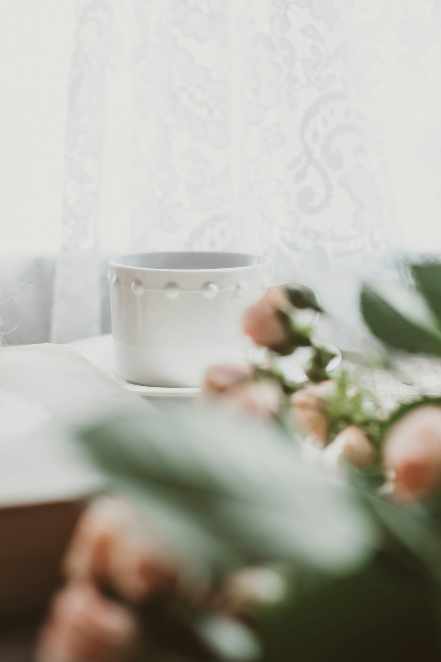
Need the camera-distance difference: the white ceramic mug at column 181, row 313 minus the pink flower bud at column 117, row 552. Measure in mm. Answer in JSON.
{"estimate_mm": 224}
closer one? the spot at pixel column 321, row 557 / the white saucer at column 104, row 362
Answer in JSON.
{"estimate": "spot at pixel column 321, row 557"}
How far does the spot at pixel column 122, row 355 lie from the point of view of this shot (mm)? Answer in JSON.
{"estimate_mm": 483}
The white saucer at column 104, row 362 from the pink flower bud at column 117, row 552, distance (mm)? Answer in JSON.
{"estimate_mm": 277}
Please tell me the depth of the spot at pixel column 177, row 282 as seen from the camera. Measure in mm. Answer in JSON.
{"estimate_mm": 463}
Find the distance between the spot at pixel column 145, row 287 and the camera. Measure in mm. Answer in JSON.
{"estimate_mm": 467}
